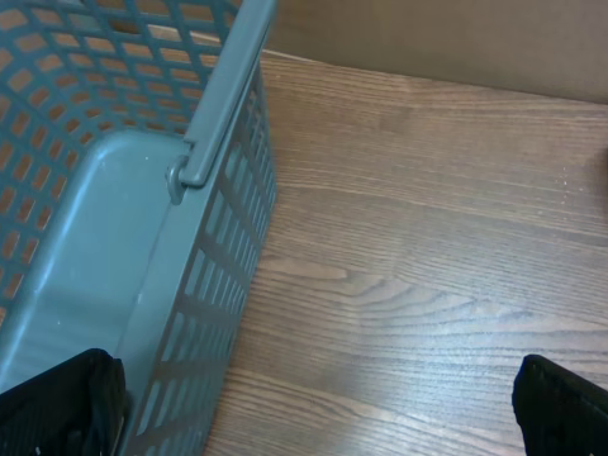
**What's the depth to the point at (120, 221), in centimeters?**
The camera is separated from the point at (120, 221) by 45.8 centimeters.

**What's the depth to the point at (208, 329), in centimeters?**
The camera is separated from the point at (208, 329) by 27.9 centimeters.

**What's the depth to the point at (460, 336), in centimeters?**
The camera is separated from the point at (460, 336) by 40.3 centimeters.

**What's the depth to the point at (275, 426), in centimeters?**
The camera is separated from the point at (275, 426) by 39.7 centimeters.

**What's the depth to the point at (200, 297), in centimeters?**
The camera is separated from the point at (200, 297) by 24.7 centimeters.

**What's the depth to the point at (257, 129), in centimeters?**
The camera is separated from the point at (257, 129) by 29.3 centimeters.

